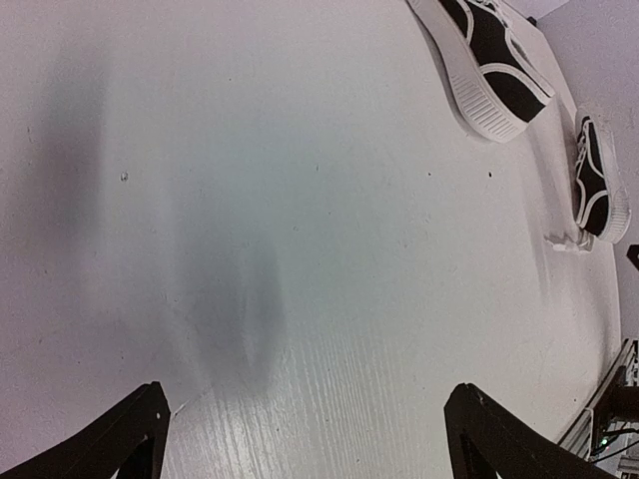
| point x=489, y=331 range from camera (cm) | 24.9 |
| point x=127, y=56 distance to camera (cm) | 15.9 |
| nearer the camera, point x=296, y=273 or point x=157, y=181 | point x=157, y=181 |
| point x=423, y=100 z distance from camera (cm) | 26.3 |
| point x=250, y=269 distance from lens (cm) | 17.1 |
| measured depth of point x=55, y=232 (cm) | 13.0 |
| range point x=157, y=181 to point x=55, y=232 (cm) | 5.8 |
